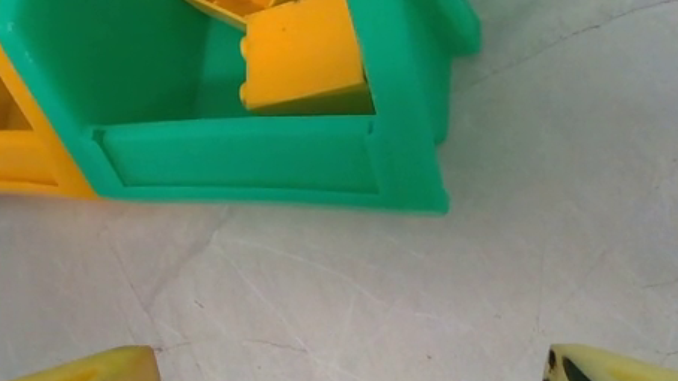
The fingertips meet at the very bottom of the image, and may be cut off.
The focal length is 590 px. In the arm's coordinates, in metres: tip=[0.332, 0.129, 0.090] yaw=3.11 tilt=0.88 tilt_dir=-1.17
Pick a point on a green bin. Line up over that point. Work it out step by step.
Green bin: pixel (242, 160)
Where the gripper would land: (481, 360)
Error right in the picture: about -0.052 m
Error up in the picture: about 0.053 m
Picture right, in the arm's axes = (cos(yaw), sin(yaw)) = (cos(3.11), sin(3.11)) = (-1.000, 0.032)
Picture up, in the arm's axes = (-sin(yaw), cos(yaw)) = (-0.032, -1.000)
Move = error right * picture right + error up * picture up = -0.052 * (-1.000, 0.032) + 0.053 * (-0.032, -1.000) = (0.050, -0.055) m
Target = tip + move = (0.332, 0.129) + (0.050, -0.055) = (0.382, 0.074) m
Length of the move = sqrt(0.050^2 + (-0.055)^2) = 0.074 m
Lined up to begin with (within 0.02 m)? 0.074 >= 0.02, so no
